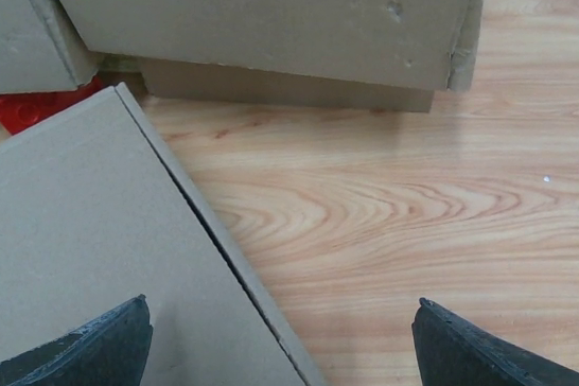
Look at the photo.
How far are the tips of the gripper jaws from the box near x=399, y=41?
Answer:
Approx. 11.6 cm
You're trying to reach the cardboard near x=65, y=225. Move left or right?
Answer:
Left
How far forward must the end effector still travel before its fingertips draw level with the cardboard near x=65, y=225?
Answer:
Approx. 4.7 cm
